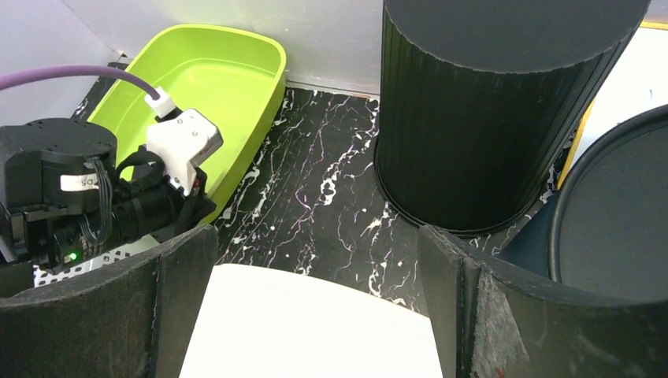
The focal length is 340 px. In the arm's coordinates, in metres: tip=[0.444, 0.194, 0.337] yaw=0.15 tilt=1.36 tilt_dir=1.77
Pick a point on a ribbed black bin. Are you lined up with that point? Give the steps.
Ribbed black bin: at (497, 66)
Going straight down, the gripper lands at: (353, 290)
Gap right in the picture ≈ 0.111 m
Gap up in the picture ≈ 0.121 m
Picture right, in the arm's axes = (cos(yaw), sin(yaw)) = (cos(0.15), sin(0.15)) = (0.989, 0.149)
Picture up, in the arm's axes = (-sin(yaw), cos(yaw)) = (-0.149, 0.989)
Move = gap right · picture right + gap up · picture up = 0.111 · (0.989, 0.149) + 0.121 · (-0.149, 0.989) = (0.092, 0.136) m
New position = tip + move = (0.444, 0.194) + (0.092, 0.136) = (0.536, 0.330) m
Distance to move = √(0.092² + 0.136²) = 0.164 m
Lined up (within 0.02 m)? 0.164 ≥ 0.02, so no
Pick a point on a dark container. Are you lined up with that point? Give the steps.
Dark container: at (592, 242)
Going straight down, the gripper lands at: (353, 290)
Gap right in the picture ≈ 0.145 m
Gap up in the picture ≈ 0.008 m
Picture right, in the arm's axes = (cos(yaw), sin(yaw)) = (cos(0.15), sin(0.15)) = (0.989, 0.149)
Picture up, in the arm's axes = (-sin(yaw), cos(yaw)) = (-0.149, 0.989)
Move = gap right · picture right + gap up · picture up = 0.145 · (0.989, 0.149) + 0.008 · (-0.149, 0.989) = (0.142, 0.030) m
New position = tip + move = (0.444, 0.194) + (0.142, 0.030) = (0.586, 0.224) m
Distance to move = √(0.142² + 0.030²) = 0.145 m
Lined up (within 0.02 m)? 0.145 ≥ 0.02, so no
